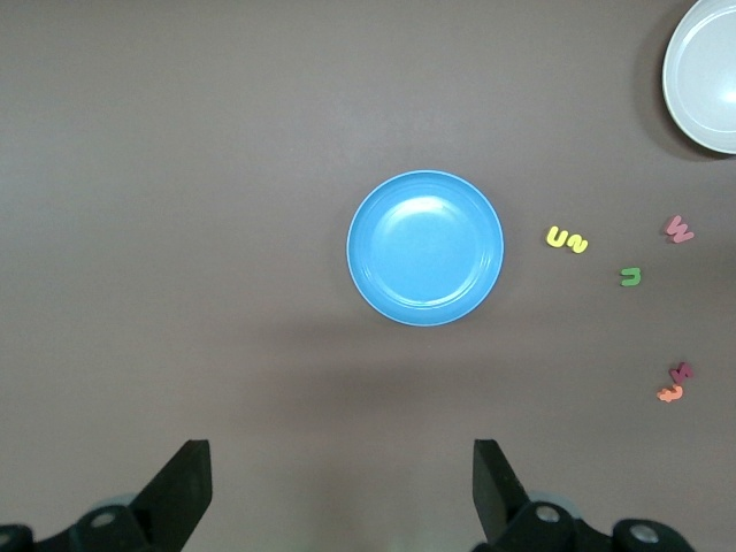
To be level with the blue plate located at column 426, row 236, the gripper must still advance 42.1 cm.
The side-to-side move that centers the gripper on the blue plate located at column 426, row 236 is 8.0 cm right.
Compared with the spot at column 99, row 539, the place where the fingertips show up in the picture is higher.
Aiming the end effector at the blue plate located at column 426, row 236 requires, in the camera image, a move up.
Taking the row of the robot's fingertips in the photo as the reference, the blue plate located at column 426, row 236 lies above it.
